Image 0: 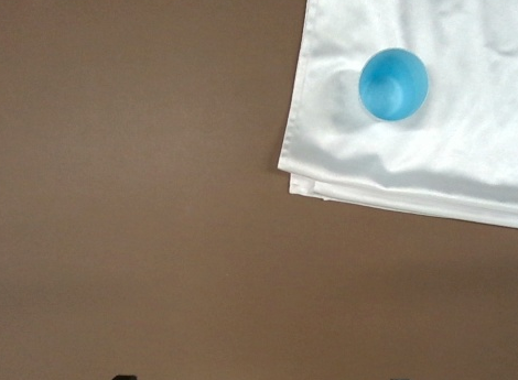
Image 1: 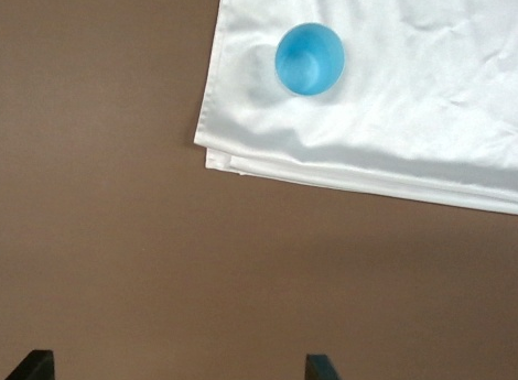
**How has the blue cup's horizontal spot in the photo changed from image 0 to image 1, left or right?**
Left

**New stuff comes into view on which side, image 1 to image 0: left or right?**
Left

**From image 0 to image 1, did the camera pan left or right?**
Right

